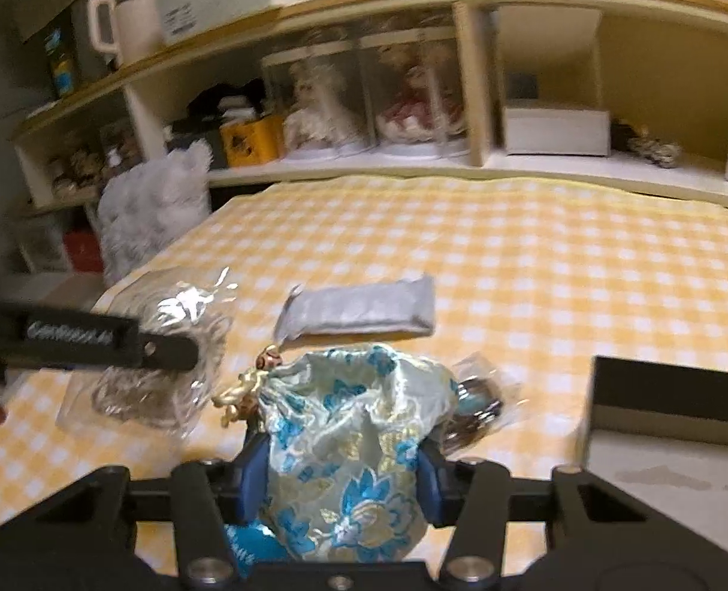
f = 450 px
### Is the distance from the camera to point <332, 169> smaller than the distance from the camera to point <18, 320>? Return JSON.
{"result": false}

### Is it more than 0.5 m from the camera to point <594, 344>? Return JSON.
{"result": false}

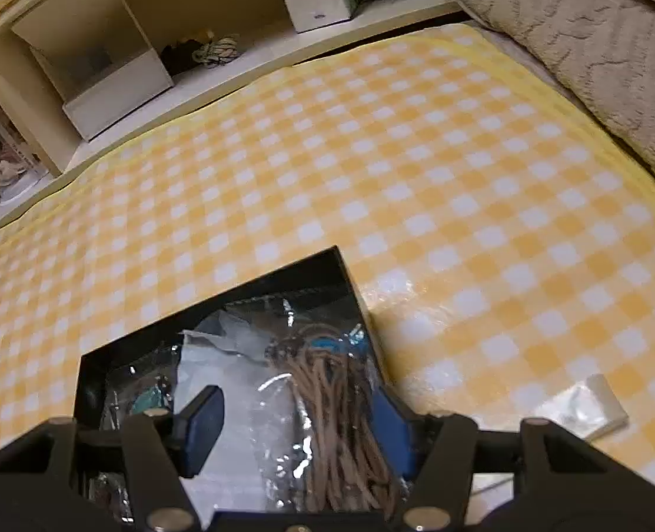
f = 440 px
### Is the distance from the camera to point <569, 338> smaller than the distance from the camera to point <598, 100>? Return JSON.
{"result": true}

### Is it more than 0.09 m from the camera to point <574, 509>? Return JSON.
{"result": false}

